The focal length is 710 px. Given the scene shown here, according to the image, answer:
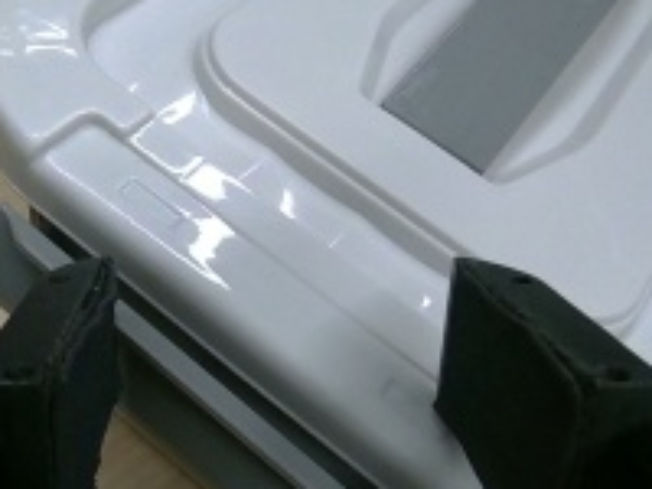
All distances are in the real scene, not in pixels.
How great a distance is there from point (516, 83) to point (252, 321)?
0.100 metres

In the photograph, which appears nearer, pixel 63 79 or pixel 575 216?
pixel 63 79

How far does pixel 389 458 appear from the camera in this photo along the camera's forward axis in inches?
3.68

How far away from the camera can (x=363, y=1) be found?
172mm

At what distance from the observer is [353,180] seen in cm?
12.5

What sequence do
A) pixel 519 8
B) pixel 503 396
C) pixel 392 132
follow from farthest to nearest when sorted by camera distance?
pixel 519 8 > pixel 392 132 > pixel 503 396

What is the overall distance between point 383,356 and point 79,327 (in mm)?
43

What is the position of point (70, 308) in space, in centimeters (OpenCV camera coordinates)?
(-3.1, 0.8, 8.1)

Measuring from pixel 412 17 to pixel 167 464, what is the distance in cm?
15.0

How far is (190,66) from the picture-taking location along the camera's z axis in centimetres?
14.4

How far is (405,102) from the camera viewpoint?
15.0cm

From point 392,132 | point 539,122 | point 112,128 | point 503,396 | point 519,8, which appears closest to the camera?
point 503,396

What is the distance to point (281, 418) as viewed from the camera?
103mm

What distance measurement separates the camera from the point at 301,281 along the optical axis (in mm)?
105

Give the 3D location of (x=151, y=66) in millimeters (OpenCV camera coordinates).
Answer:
(-35, -36, 140)

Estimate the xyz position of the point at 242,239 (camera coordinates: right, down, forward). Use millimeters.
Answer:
(-13, -1, 108)

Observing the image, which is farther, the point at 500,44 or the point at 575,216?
the point at 500,44

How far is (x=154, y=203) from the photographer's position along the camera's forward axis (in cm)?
10.8

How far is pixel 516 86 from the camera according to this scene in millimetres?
168

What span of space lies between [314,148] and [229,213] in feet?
0.078

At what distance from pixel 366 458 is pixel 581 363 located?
3.2 cm
